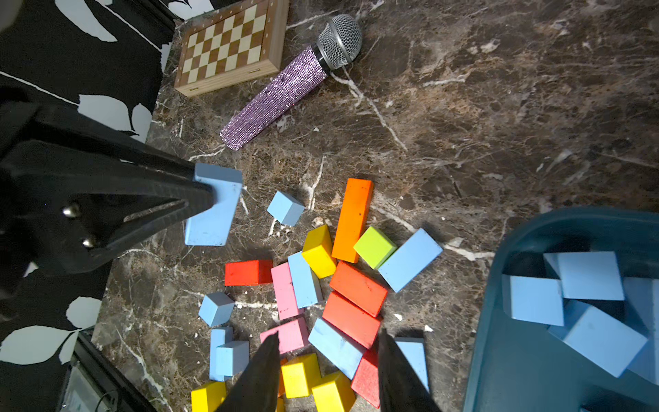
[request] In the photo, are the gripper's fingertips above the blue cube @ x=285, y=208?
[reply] no
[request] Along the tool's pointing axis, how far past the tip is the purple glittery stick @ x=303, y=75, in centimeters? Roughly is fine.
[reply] roughly 28 cm
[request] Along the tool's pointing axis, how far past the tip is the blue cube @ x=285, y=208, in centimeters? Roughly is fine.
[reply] roughly 20 cm
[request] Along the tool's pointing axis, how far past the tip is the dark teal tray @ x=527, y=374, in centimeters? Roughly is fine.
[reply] roughly 5 cm
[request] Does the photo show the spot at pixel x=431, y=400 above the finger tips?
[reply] no
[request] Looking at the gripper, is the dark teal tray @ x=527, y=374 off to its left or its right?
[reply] right
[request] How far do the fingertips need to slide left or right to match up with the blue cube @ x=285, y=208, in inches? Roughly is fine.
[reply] left by 2 in
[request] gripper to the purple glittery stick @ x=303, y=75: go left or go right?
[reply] left
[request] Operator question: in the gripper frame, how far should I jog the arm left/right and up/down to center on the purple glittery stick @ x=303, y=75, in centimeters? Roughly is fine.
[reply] left by 3 cm, up by 10 cm
